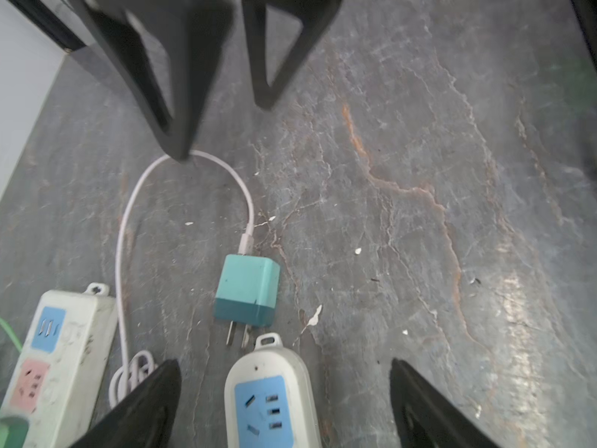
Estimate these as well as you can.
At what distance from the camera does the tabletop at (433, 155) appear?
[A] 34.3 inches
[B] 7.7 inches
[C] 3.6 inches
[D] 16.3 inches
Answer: [B] 7.7 inches
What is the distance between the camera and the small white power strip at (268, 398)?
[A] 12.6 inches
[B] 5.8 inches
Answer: [B] 5.8 inches
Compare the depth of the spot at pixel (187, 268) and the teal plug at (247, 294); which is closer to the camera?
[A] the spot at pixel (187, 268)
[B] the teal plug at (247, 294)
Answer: [B] the teal plug at (247, 294)
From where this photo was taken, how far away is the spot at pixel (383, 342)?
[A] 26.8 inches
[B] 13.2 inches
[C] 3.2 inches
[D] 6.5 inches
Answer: [D] 6.5 inches
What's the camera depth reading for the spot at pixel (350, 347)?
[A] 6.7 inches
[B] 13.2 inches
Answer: [A] 6.7 inches
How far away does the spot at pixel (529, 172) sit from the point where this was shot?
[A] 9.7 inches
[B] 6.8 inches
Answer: [B] 6.8 inches
